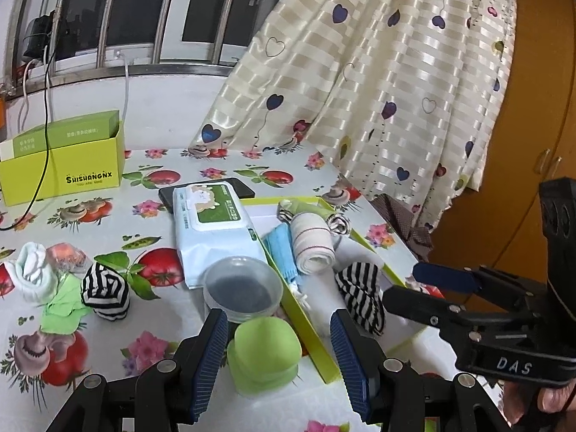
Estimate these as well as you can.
1. length the white roll please
A rough figure will do.
around 8 cm
2. For a two-finger grasp, how wide is the white roll? A rough figure will do.
roughly 5 cm
3. Please tell me whether the lime-green box at <86, 166> or the white roll is farther from the camera.
The more distant is the lime-green box.
4. Tell me the distance from the viewpoint to the wipes pack at <213, 226>. A rough figure will do.
Depth: 27 cm.
